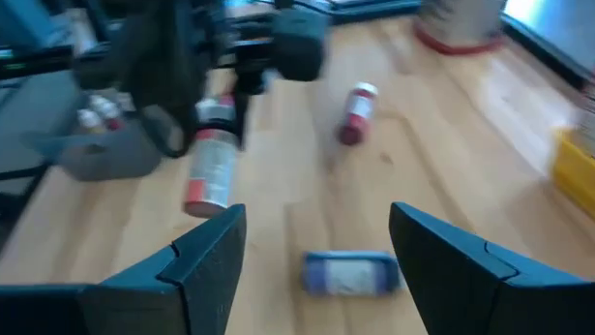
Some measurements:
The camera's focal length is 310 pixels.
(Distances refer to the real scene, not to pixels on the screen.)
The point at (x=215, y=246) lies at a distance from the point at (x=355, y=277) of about 8 inches.
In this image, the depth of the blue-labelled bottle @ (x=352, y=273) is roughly 10 inches.
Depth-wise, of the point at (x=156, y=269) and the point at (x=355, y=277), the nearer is the point at (x=156, y=269).
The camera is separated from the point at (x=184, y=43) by 7 inches.
